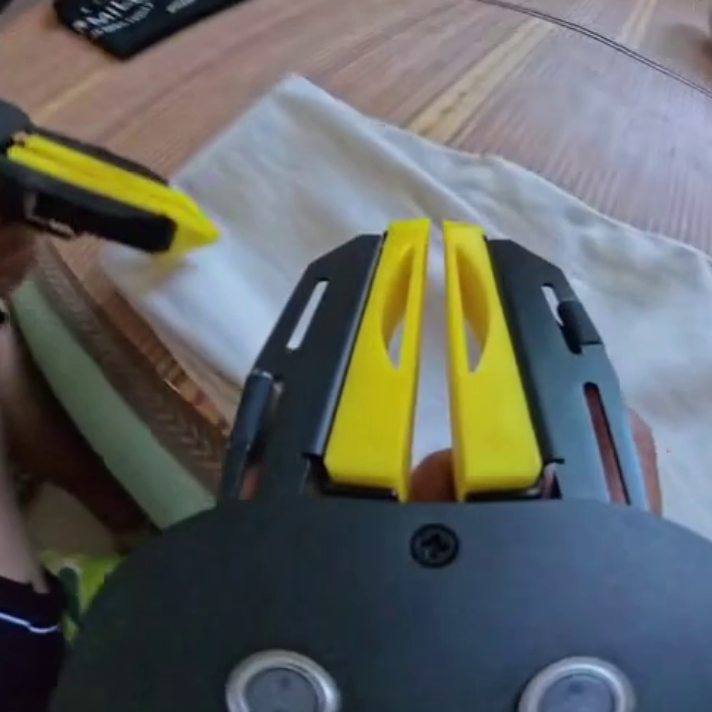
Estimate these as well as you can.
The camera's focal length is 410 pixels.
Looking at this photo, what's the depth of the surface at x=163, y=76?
about 57 centimetres
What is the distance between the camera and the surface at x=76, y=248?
about 44 centimetres
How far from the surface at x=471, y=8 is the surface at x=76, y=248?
about 84 centimetres
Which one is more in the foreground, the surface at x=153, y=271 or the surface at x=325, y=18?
the surface at x=153, y=271
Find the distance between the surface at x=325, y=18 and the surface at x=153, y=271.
about 61 centimetres
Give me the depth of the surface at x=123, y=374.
about 39 centimetres
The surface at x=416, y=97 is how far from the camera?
about 50 centimetres
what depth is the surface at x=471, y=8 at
about 61 centimetres
